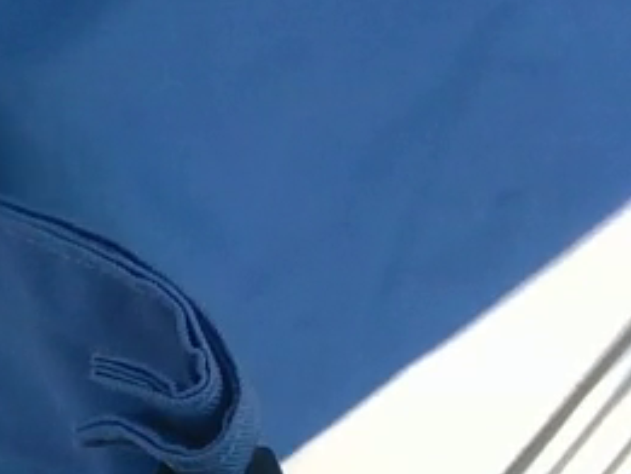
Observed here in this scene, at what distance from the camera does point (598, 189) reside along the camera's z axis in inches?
15.50

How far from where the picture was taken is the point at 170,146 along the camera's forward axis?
288mm

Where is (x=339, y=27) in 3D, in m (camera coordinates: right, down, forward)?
(0.007, -0.067, 0.316)

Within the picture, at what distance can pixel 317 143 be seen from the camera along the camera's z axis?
0.318m

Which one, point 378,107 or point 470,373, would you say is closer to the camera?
point 378,107

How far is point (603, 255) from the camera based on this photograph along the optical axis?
453mm

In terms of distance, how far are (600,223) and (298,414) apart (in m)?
0.155

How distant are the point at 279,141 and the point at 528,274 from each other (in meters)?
0.132

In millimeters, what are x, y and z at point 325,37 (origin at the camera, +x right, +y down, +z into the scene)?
(2, -63, 313)

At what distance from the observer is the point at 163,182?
11.36 inches

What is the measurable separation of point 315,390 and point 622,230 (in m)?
0.196

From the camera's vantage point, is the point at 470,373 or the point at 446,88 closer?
the point at 446,88

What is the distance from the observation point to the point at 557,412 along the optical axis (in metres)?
0.460

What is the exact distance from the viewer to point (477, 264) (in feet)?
1.215

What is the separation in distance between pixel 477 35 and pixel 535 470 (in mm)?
222

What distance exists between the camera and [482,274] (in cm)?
37.3

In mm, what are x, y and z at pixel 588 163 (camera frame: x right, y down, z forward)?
(107, -28, 387)

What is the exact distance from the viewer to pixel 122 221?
28.2 centimetres

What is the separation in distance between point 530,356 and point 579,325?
1.19 inches

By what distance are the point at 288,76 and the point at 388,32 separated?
0.134 ft
